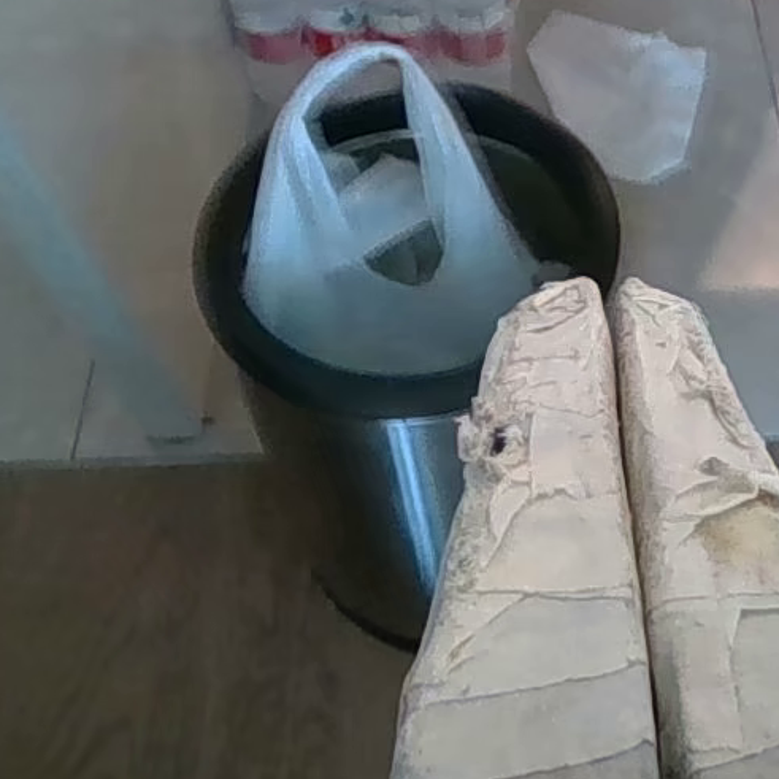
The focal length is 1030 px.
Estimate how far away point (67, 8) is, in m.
0.610
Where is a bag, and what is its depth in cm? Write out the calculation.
Pixel: (391, 272)
Edge pixels: (244, 294), (481, 166)
Span in the image = √((481 − 244)² + (294 − 166)²) = 269 px
Real span ≈ 13.2 cm
Distance from the camera = focal length × real span ÷ span in the image = 1030 × 13.2 ÷ 269 = 50.5 cm
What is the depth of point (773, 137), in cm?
97.9
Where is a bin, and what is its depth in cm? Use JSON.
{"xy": [356, 430], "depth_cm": 46.3}
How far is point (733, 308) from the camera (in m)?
0.881
